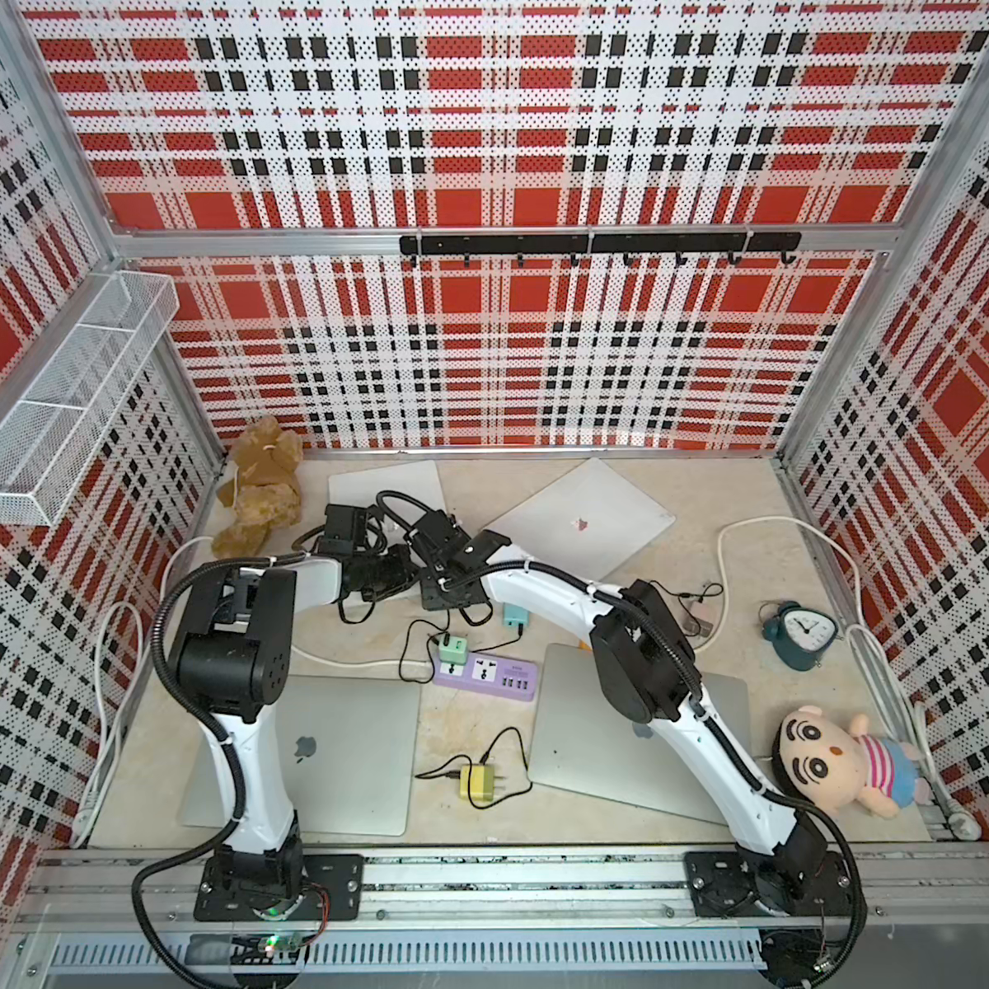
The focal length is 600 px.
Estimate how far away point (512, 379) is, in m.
1.164
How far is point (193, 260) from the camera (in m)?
0.949
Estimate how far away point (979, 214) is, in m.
0.802
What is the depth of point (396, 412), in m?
1.221
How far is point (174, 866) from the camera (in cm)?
63.8
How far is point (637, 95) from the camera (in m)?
0.781
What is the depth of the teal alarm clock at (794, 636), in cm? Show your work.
Endpoints: (787, 667), (801, 606)
Actual span ≈ 10.0 cm
Span in pixels = √((801 - 787)² + (667 - 606)²) = 63 px
Depth = focal length × actual span / span in pixels = 600 × 10.0 / 63 = 95.2 cm
